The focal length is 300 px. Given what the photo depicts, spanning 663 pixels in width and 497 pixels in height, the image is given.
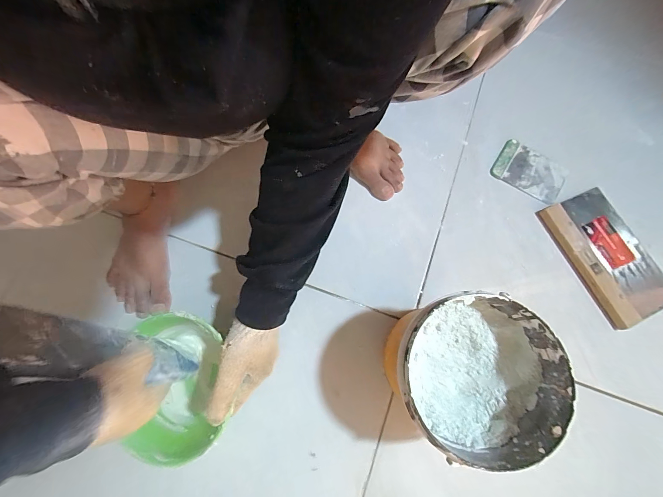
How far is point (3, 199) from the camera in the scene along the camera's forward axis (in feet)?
0.588

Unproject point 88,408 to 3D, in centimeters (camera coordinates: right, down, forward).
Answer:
(-19.8, 13.0, 24.5)

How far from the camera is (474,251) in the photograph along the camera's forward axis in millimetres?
478

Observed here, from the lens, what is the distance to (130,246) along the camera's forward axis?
0.443 m

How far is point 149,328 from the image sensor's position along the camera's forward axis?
388 mm

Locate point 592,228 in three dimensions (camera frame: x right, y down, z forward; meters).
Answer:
(0.416, -0.032, 0.480)

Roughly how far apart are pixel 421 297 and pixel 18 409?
1.426 feet

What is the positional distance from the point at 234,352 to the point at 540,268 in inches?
18.31

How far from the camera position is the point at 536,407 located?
0.992 feet

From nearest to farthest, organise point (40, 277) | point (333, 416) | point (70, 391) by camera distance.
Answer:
point (70, 391) → point (333, 416) → point (40, 277)

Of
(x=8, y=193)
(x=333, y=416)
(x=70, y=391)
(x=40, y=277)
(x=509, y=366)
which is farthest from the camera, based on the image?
(x=40, y=277)

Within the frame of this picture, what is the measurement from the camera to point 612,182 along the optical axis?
0.697 meters

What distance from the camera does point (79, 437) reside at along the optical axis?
9.13 inches

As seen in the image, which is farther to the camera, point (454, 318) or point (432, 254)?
point (432, 254)

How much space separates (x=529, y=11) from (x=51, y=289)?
66.3 centimetres

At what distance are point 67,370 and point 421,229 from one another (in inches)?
18.27

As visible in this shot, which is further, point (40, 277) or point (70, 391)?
point (40, 277)

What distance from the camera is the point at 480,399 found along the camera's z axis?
1.089 feet

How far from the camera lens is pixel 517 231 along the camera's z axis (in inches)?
19.16

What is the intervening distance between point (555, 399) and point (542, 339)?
55 millimetres

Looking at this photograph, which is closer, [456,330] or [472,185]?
[456,330]

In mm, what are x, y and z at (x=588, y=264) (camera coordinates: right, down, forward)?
(390, 25, 456)

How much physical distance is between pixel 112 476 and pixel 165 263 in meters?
0.293
